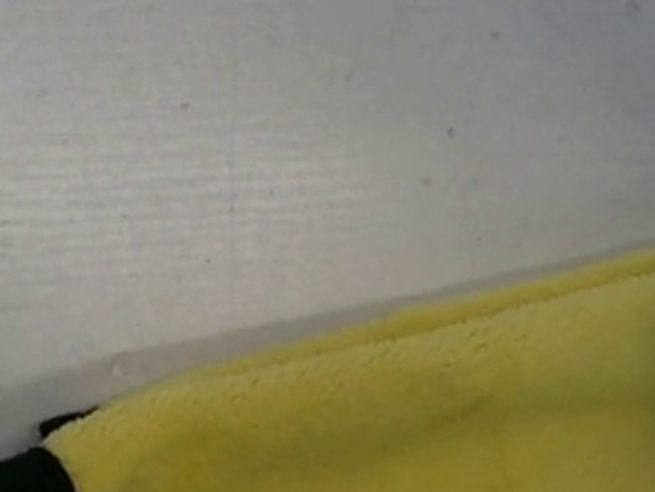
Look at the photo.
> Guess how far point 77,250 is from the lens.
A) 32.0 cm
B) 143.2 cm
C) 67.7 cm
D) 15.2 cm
D
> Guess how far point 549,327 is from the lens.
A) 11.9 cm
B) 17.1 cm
B
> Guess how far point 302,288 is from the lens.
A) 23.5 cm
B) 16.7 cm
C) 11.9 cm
B
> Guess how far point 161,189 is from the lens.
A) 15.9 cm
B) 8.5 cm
A
